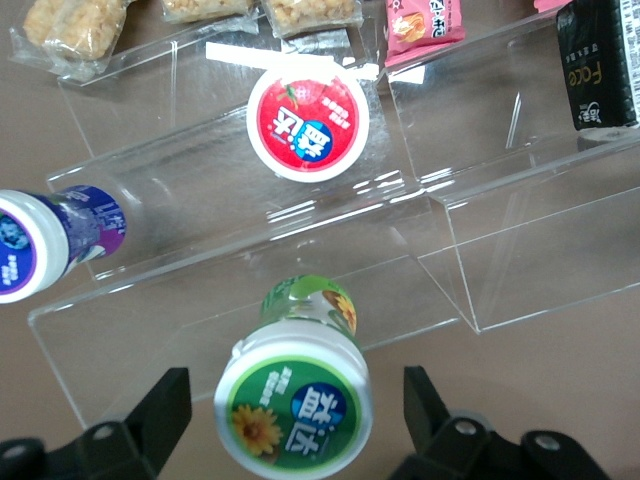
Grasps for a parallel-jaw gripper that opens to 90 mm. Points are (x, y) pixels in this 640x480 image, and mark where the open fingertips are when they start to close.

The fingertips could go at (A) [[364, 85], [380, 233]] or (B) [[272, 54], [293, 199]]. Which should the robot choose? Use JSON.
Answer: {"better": "B", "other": "finger_hits_object"}

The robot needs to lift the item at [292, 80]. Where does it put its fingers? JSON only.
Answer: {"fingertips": [[250, 167], [374, 82]]}

